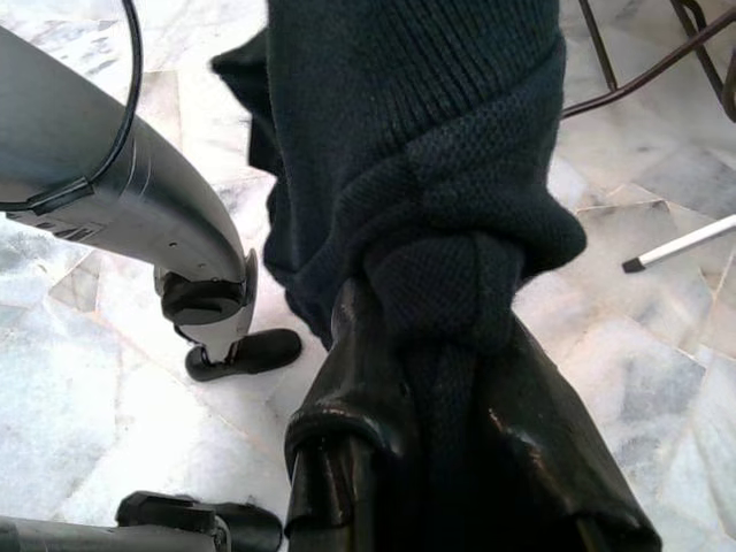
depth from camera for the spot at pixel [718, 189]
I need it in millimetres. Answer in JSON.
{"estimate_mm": 998}
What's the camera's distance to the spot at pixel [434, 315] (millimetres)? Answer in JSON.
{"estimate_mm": 60}
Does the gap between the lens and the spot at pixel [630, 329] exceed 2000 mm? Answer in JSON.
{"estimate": false}
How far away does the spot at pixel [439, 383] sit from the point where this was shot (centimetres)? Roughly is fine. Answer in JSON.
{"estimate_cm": 6}
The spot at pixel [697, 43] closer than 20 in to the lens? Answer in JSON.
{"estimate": false}
